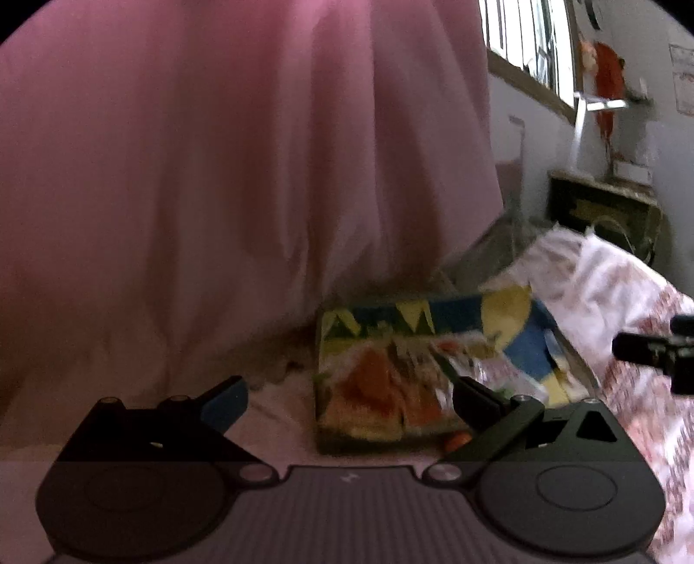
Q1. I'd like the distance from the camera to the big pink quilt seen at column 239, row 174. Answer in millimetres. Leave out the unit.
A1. 364

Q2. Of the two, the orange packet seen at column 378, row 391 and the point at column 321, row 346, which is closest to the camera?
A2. orange packet seen at column 378, row 391

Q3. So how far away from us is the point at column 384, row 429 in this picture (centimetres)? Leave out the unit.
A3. 28.0

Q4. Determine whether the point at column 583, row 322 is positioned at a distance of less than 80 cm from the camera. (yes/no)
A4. yes

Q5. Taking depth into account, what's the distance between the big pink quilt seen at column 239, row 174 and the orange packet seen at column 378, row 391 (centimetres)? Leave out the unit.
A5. 30.3

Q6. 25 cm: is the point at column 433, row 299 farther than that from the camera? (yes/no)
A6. yes

